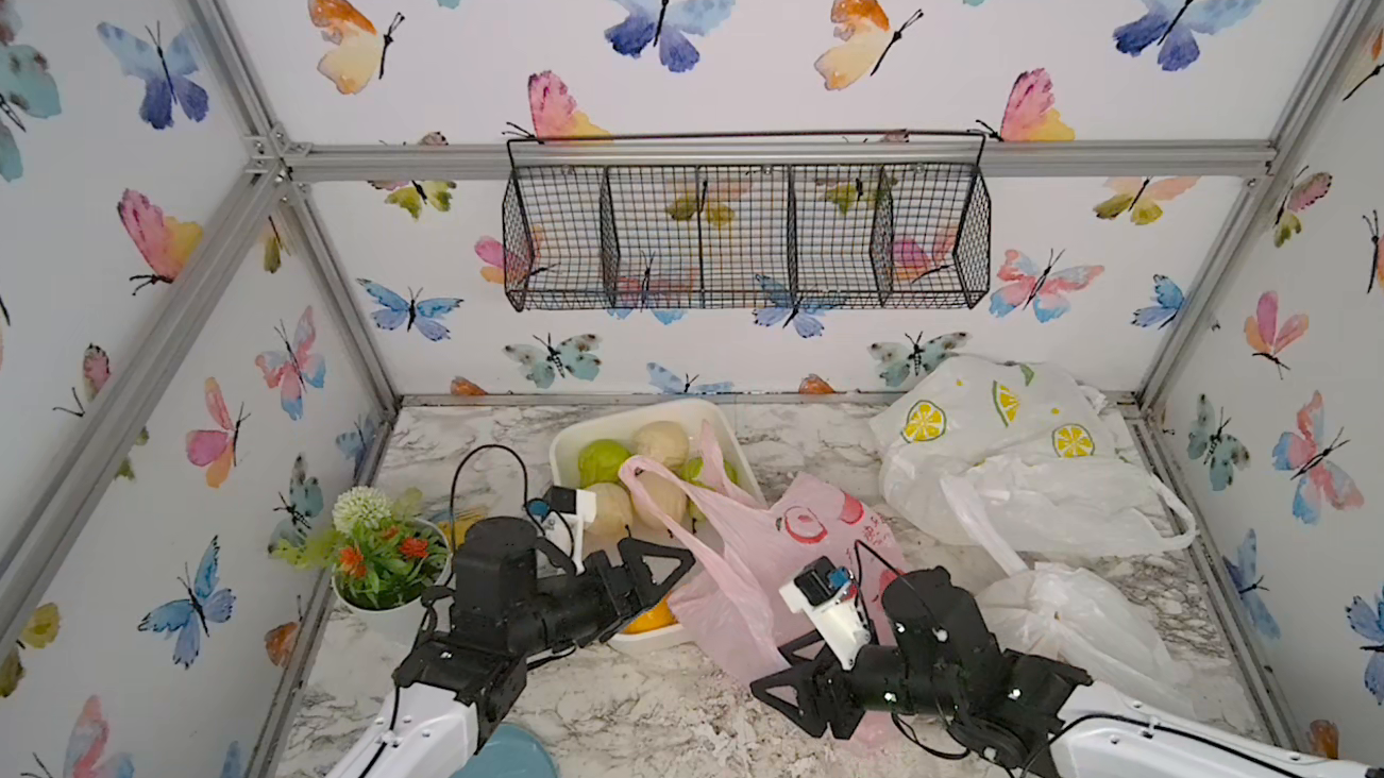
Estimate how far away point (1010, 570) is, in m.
0.881
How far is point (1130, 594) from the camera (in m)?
1.018
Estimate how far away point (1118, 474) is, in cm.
109.0
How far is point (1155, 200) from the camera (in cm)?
102.2
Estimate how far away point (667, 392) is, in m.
1.271
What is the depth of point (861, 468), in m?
1.154
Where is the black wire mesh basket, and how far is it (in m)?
(906, 219), 0.995 m
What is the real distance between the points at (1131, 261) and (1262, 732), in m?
0.608
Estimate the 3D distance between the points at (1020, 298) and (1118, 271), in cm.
13.0
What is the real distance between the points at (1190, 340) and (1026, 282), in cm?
26.2
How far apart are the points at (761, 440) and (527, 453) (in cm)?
34.5
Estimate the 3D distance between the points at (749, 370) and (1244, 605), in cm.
75.4
